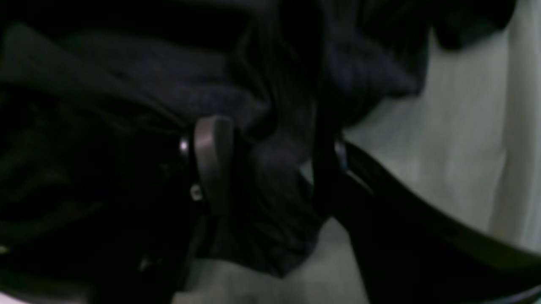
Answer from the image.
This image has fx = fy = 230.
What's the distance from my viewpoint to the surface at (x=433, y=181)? The depth of the surface at (x=433, y=181) is 13.0 centimetres.
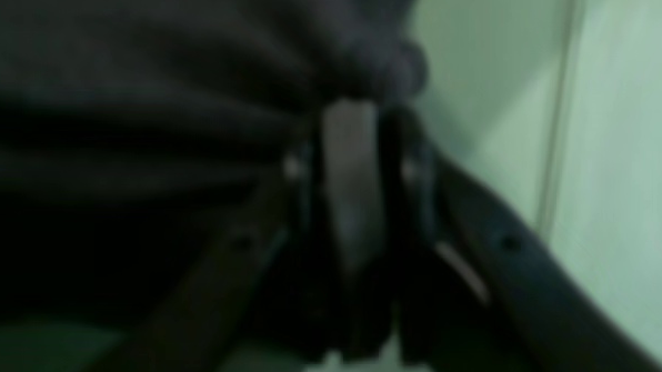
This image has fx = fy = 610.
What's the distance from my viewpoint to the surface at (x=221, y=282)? The depth of the surface at (x=221, y=282) is 7.8 centimetres.
